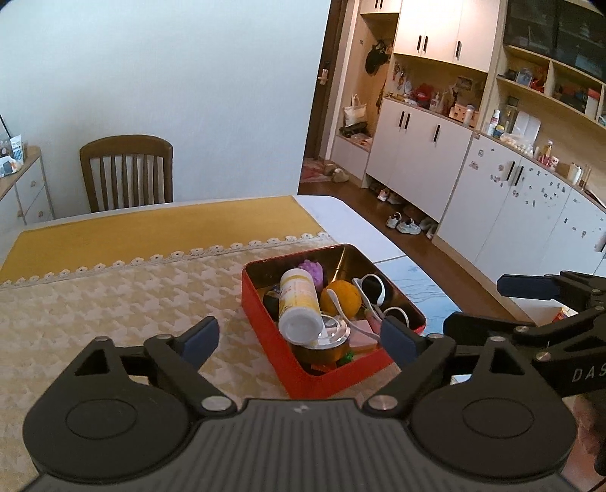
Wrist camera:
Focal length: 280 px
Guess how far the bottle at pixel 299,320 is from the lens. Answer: Around 0.27m.
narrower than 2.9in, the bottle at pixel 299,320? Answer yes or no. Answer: Yes.
